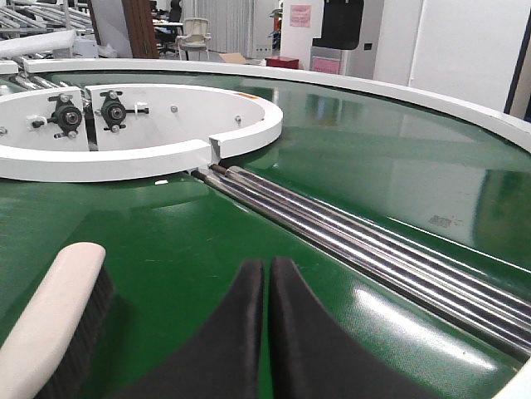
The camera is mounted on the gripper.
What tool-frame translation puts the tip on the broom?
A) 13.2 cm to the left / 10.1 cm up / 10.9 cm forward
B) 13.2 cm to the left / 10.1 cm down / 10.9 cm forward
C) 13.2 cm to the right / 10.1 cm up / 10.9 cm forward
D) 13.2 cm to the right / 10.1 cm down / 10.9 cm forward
B
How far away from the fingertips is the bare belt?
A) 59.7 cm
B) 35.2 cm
B
